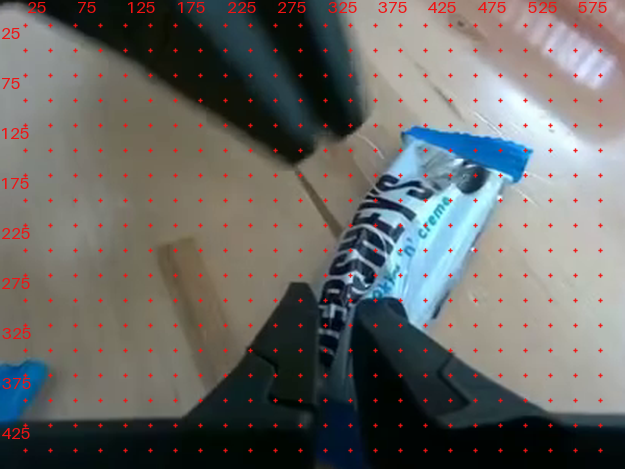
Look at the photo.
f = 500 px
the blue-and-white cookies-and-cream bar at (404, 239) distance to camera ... 10.8 centimeters.
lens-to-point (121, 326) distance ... 9.9 centimeters.
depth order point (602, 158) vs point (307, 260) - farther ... Point (602, 158).
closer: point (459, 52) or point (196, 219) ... Point (196, 219).
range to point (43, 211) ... 11.1 centimeters.
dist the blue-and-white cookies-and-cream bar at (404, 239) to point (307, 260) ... 2.1 centimeters.
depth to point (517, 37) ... 15.3 centimeters.
